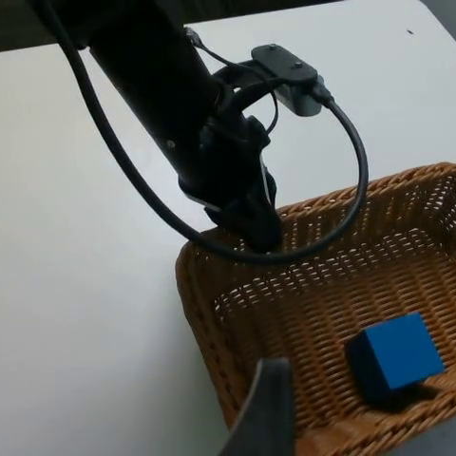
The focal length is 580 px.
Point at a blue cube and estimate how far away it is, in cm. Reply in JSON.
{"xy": [394, 357], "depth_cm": 44.1}
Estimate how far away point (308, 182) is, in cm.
61.0
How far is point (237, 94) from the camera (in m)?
0.38
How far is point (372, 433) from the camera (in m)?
0.40
